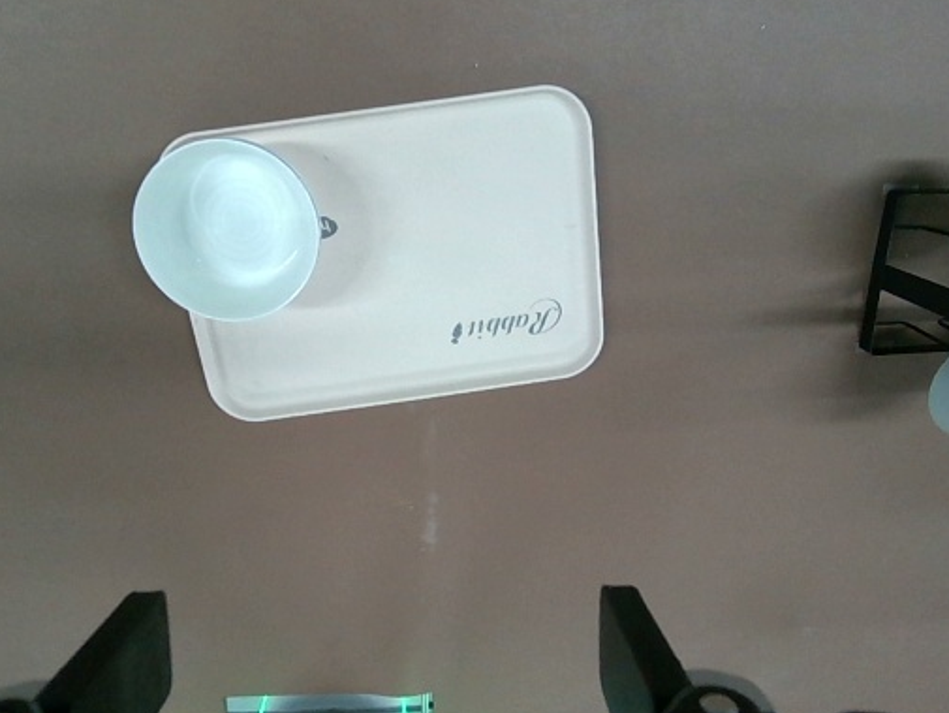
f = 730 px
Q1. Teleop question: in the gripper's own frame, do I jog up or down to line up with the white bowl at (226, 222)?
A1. up

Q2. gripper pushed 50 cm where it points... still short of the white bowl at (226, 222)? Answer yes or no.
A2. No.

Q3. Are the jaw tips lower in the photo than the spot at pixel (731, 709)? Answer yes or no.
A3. No.

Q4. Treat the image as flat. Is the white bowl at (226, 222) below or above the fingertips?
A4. Above.

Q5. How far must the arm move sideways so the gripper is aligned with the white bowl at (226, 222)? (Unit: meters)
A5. left: 0.135

